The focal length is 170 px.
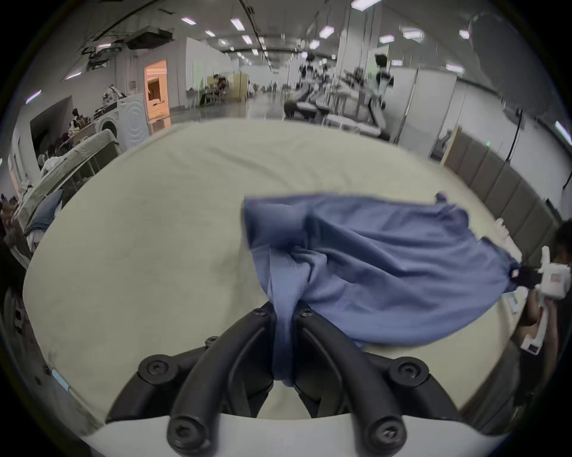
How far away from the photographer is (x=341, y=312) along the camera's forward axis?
148mm

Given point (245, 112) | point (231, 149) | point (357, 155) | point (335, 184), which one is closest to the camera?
point (335, 184)

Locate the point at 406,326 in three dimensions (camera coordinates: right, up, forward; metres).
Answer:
(0.133, -0.107, 0.135)

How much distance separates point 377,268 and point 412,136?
11.482ft

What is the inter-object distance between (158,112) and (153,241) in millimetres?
8121

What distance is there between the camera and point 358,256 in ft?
0.628

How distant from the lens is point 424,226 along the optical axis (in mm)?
254

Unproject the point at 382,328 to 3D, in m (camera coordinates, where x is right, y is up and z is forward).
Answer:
(0.099, -0.102, 0.135)

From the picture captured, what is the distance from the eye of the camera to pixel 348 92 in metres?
2.677

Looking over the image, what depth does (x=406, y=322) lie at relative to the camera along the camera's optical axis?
0.455 ft

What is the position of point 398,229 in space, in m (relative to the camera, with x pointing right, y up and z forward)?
(0.185, 0.000, 0.240)

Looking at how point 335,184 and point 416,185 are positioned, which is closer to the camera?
point 335,184

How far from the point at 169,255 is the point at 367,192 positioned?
1.266 feet

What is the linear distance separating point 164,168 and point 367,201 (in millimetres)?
476

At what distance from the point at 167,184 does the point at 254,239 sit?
252 mm

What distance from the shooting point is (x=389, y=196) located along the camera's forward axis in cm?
34.9

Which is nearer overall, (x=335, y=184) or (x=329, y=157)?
(x=335, y=184)

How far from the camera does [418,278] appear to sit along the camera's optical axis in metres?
0.178

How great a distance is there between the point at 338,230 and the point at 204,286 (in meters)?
0.170

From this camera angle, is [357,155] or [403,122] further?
[403,122]

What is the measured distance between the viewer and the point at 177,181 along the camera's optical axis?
0.304m

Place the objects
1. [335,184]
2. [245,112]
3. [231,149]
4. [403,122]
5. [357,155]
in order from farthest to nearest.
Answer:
[245,112] → [403,122] → [357,155] → [231,149] → [335,184]

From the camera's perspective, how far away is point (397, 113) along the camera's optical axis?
2.462 metres
